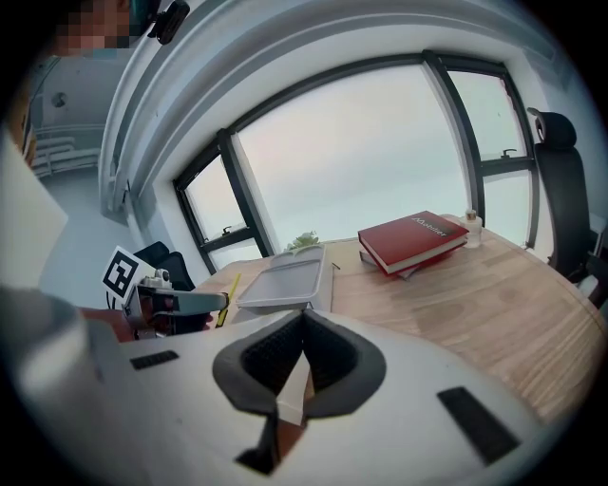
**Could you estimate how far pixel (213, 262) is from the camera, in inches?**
60.4 in

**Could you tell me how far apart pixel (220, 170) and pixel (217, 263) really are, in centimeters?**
103.3 cm

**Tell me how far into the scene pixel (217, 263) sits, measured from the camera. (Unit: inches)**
60.1 in

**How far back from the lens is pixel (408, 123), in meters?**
0.622 m

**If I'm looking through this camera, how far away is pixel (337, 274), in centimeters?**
41.7 cm

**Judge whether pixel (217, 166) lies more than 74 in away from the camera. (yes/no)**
no

